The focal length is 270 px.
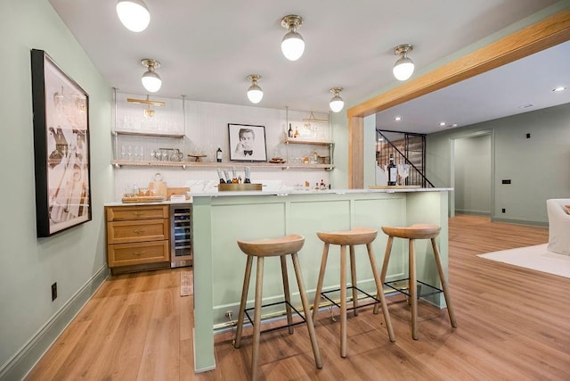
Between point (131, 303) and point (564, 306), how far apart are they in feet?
13.1

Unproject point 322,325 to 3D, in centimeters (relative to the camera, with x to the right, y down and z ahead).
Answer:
(31, 109, 217)

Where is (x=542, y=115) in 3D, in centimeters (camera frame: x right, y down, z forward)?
(612, -178, 637)

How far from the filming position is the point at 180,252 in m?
3.77

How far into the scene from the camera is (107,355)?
1813 millimetres

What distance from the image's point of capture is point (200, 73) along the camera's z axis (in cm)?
344

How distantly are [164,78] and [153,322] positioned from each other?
296 centimetres

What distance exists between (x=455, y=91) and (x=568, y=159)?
3555mm

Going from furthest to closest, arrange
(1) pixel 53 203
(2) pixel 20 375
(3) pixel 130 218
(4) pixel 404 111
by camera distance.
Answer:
(4) pixel 404 111 > (3) pixel 130 218 > (1) pixel 53 203 > (2) pixel 20 375

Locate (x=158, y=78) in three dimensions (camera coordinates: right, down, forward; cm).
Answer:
(-144, -127, 307)

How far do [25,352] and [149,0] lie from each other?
2558 mm

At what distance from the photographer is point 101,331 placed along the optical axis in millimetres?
2131

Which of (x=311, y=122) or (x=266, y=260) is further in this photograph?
(x=311, y=122)

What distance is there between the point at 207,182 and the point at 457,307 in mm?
3808

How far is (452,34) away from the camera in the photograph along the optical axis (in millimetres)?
2615

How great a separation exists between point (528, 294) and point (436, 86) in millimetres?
2456

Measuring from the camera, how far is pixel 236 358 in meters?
1.78

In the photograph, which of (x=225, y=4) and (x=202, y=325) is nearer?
(x=202, y=325)

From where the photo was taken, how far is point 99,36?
2553 millimetres

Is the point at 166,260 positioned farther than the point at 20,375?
Yes

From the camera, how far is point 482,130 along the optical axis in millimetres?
7555

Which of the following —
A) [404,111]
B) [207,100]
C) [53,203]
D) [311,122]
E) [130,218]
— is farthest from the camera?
[404,111]

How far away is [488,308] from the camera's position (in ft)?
7.84
